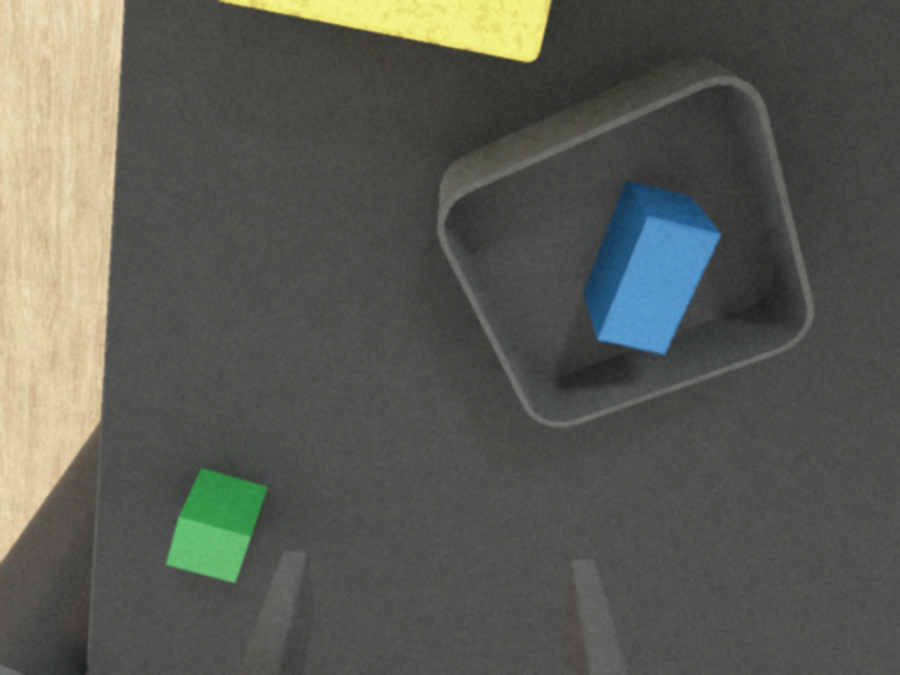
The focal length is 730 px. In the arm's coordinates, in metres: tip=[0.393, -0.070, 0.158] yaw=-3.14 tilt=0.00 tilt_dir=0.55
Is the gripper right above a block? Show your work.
Block: at (648, 267)
Spot straight below the gripper: (451, 185)
Offset right in the image ≈ 0.075 m
Offset up in the image ≈ -0.014 m
Image right, in the arm's axes = (cos(yaw), sin(yaw)) = (cos(-3.14), sin(-3.14)) = (-1.000, -0.002)
Image up, in the arm's axes = (-sin(yaw), cos(yaw)) = (0.002, -1.000)
Move = offset right * image right + offset up * image up = 0.075 * (-1.000, -0.002) + (-0.014) * (0.002, -1.000) = (-0.075, 0.014) m
Goal = tip + move = (0.393, -0.070) + (-0.075, 0.014) = (0.318, -0.056) m
Length of the move = sqrt((-0.075)^2 + 0.014^2) = 0.076 m
Lined up (within 0.02 m)? 0.076 >= 0.02, so no
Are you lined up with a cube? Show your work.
Cube: at (215, 525)
Spot straight below the gripper: (451, 185)
Offset right in the image ≈ -0.110 m
Offset up in the image ≈ -0.165 m
Image right, in the arm's axes = (cos(yaw), sin(yaw)) = (cos(-3.14), sin(-3.14)) = (-1.000, -0.002)
Image up, in the arm's axes = (-sin(yaw), cos(yaw)) = (0.002, -1.000)
Move = offset right * image right + offset up * image up = -0.110 * (-1.000, -0.002) + (-0.165) * (0.002, -1.000) = (0.110, 0.165) m
Goal = tip + move = (0.393, -0.070) + (0.110, 0.165) = (0.503, 0.095) m
Length of the move = sqrt(0.110^2 + 0.165^2) = 0.198 m
Lined up (within 0.02 m)? 0.198 >= 0.02, so no
